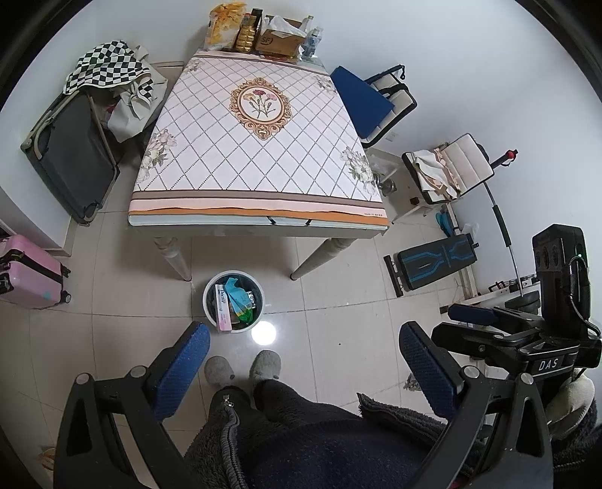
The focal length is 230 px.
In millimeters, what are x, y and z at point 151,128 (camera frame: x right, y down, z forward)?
(-750, -638, 839)

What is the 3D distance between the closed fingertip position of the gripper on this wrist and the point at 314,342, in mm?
1105

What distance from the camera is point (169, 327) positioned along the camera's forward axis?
3.033 feet

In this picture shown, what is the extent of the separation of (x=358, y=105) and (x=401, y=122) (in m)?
0.628

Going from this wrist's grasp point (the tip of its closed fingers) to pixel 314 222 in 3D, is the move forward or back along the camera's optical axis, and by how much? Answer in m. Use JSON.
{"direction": "forward", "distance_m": 0.419}

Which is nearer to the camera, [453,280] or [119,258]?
[119,258]

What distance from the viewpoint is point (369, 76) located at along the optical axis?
1.113 meters

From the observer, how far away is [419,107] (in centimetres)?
132.3

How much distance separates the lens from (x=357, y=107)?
112.2cm

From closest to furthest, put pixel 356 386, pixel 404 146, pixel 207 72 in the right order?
pixel 207 72
pixel 356 386
pixel 404 146

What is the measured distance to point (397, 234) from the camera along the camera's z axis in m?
1.663

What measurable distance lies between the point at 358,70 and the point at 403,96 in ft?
1.152

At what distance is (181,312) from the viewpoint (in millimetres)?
971

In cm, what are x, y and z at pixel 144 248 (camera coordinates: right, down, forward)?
(-81.3, -4.4, 99.5)

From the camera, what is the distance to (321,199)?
0.575 m

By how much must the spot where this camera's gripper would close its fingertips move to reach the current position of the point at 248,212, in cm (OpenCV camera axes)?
(-11.9, -13.3, 36.5)

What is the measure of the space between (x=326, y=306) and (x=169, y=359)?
120.1 cm

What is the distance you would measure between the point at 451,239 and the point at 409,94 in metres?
1.193

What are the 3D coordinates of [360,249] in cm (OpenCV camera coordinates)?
(36.7, -4.8, 146.9)

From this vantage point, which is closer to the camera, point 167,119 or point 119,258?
point 167,119

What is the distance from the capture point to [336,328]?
1225 millimetres

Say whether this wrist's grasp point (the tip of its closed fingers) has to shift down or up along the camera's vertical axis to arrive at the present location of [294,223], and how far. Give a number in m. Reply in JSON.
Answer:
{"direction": "up", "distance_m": 0.111}

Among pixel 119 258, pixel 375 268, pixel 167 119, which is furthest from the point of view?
pixel 375 268

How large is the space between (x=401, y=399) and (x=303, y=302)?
93.4cm

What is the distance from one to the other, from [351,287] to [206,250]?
33.19 inches

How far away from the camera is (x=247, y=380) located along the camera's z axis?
3.181 ft

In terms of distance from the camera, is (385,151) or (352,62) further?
(385,151)
